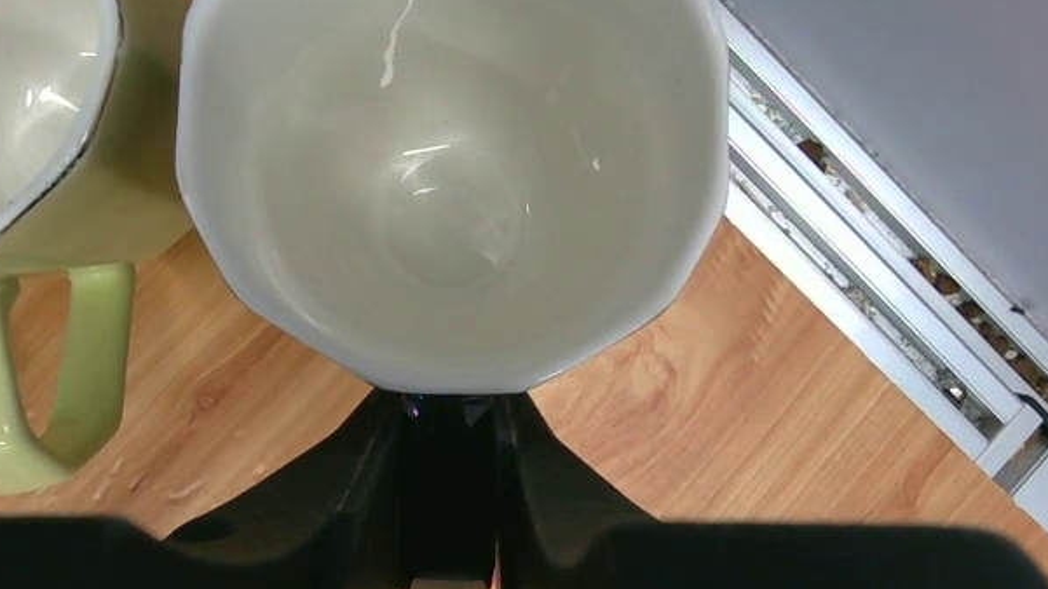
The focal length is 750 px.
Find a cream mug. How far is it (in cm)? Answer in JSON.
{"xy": [450, 119], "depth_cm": 13.9}
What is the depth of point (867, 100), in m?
0.26
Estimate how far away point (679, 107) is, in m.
0.12
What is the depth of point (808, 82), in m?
0.28
